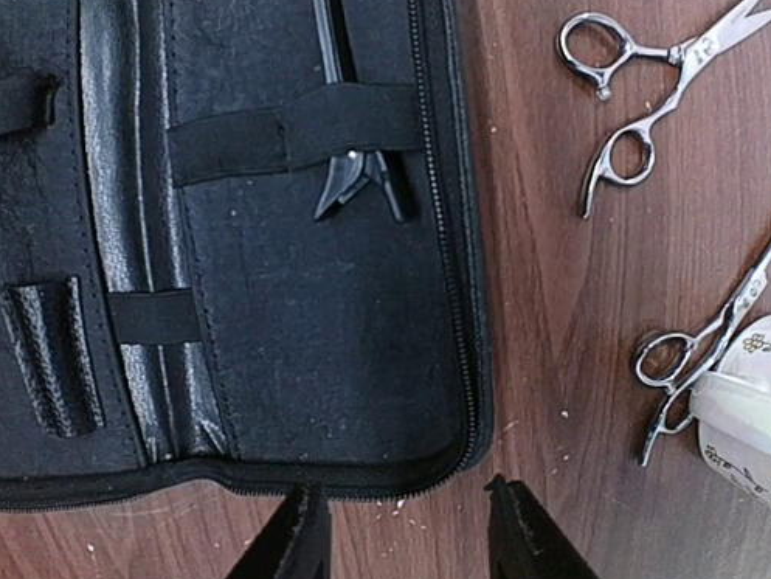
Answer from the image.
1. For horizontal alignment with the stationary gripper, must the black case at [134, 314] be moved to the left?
nope
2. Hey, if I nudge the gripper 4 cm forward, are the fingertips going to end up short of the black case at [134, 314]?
yep
